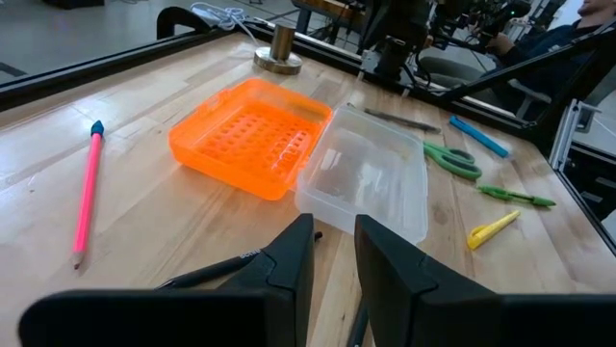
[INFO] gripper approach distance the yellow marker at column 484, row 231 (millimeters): 223
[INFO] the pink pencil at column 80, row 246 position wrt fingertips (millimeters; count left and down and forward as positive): +174, +67, +92
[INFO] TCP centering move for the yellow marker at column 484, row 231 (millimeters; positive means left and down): -193, +129
